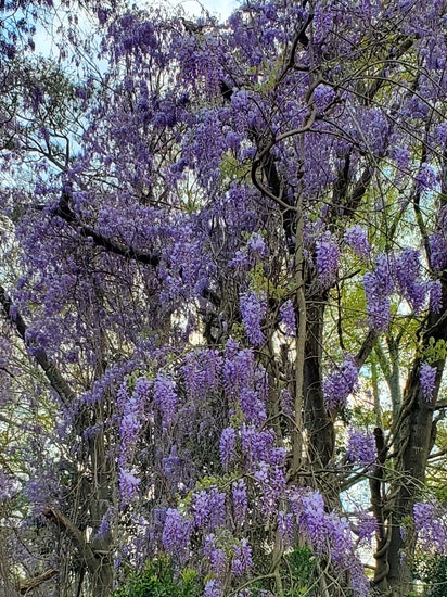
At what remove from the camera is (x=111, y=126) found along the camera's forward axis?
26.4 ft

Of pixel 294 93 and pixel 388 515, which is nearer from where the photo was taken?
pixel 294 93

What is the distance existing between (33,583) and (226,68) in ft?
13.1

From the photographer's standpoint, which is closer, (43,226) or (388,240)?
(388,240)

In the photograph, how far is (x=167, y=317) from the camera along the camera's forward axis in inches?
279

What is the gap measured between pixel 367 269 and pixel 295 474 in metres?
1.06

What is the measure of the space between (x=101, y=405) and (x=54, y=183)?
6.36ft

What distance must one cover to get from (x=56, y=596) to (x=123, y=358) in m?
2.00

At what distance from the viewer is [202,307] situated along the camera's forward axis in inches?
256

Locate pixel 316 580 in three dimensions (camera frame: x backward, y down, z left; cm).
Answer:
(-382, 125, -41)

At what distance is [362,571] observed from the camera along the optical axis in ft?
14.5

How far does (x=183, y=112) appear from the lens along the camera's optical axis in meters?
7.49

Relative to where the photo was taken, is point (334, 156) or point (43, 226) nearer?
point (334, 156)

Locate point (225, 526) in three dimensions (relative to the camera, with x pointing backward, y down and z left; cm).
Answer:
(-340, 89, -1)

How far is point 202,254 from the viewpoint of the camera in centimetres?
587

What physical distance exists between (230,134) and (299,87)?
1.66 ft

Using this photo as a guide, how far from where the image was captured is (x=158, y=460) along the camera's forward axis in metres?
6.21

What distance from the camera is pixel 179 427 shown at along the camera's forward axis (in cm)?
597

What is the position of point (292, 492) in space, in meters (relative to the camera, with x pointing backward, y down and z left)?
(-3.19, 0.71, -0.25)

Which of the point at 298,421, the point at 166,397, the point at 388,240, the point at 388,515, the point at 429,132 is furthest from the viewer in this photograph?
the point at 388,515

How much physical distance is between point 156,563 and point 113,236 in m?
2.80

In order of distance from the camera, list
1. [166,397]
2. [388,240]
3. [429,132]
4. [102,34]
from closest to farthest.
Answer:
1. [388,240]
2. [166,397]
3. [429,132]
4. [102,34]

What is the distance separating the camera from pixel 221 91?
6.12 m
